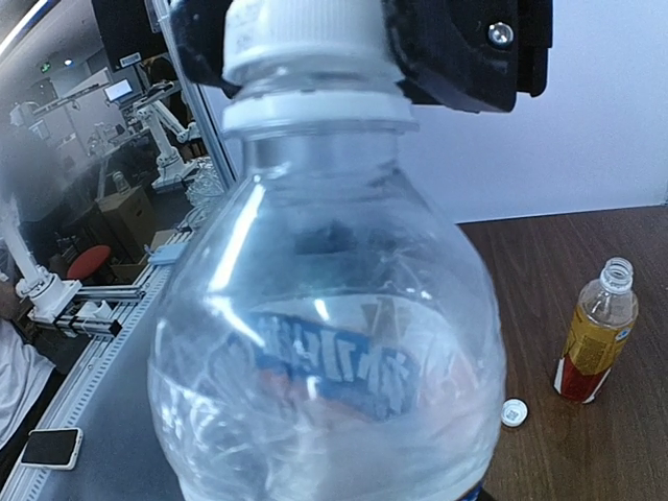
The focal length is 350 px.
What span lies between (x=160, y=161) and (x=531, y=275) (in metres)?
1.295

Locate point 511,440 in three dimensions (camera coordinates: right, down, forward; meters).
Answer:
(0.189, 0.210, 0.315)

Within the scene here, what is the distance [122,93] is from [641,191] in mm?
3941

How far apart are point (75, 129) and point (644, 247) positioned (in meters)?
3.706

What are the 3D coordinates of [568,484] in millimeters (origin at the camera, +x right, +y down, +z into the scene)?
(234, 241, 252)

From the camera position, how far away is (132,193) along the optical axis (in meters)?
2.437

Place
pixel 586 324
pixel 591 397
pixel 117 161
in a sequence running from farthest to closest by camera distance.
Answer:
pixel 117 161 > pixel 591 397 > pixel 586 324

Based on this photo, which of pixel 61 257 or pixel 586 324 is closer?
pixel 586 324

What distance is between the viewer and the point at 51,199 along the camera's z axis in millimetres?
2129

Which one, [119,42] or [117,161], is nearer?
[119,42]

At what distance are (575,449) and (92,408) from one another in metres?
0.726

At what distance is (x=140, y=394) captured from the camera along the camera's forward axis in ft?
1.614

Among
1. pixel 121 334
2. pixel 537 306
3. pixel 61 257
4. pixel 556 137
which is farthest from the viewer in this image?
pixel 61 257

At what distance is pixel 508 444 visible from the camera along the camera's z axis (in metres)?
0.313

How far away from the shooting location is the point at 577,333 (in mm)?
282

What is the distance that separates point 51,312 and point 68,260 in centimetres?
193.2

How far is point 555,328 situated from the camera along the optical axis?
412mm

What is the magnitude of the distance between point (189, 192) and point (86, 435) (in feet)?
2.522

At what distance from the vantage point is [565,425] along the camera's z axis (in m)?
0.305

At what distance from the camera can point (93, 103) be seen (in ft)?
8.756

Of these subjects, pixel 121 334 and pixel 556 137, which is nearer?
pixel 556 137

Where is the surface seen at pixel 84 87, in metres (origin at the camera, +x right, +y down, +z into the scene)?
(-2.480, -1.567, 2.572)

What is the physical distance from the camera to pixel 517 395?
358 millimetres
